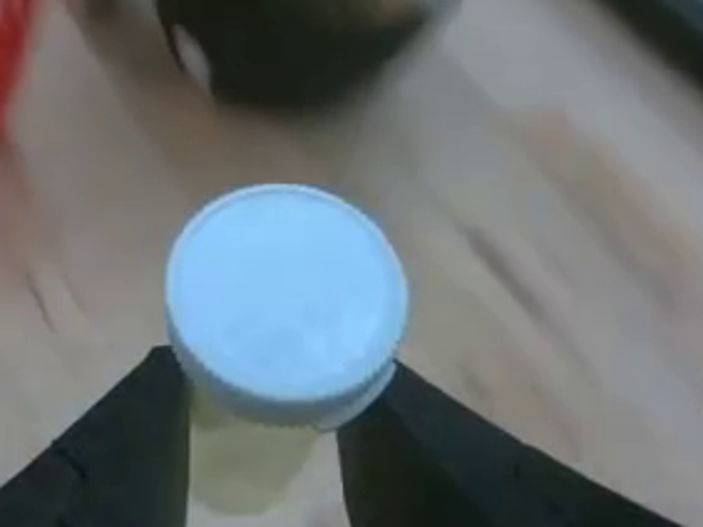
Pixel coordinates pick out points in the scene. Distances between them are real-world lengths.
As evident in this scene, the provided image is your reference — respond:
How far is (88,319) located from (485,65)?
0.633 ft

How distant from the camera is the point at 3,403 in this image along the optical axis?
188mm

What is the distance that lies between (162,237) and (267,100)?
2.29 inches

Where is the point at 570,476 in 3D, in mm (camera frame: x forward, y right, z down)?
(74, 18, 18)

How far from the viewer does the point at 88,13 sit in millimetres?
279

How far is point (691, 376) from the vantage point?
26.5cm

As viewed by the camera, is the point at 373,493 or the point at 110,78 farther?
the point at 110,78

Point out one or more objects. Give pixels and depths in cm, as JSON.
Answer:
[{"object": "white-capped pill bottle", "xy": [286, 304], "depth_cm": 9.4}]

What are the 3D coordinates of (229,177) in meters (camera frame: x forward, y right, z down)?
(0.255, -0.039, -0.027)

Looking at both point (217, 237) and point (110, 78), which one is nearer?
point (217, 237)

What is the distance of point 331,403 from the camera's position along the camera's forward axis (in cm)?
9.1

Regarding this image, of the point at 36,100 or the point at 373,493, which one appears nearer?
the point at 373,493

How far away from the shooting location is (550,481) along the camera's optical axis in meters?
0.073

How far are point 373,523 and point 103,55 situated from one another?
0.223 meters

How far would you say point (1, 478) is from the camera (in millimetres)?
178

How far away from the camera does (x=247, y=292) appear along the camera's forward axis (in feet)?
0.306

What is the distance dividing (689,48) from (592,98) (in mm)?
57

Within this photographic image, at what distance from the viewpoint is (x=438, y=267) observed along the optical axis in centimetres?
26.0
